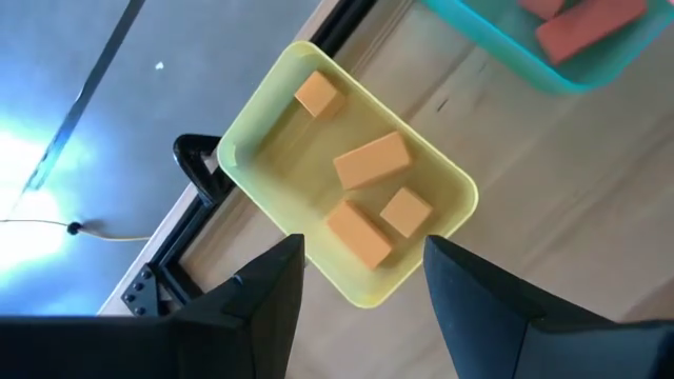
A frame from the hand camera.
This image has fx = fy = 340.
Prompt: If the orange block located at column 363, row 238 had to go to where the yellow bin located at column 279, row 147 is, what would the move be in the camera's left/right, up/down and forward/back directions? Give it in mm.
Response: 81 millimetres left, 85 millimetres up, 41 millimetres forward

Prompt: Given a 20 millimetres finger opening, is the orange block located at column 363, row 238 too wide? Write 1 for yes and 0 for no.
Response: 1

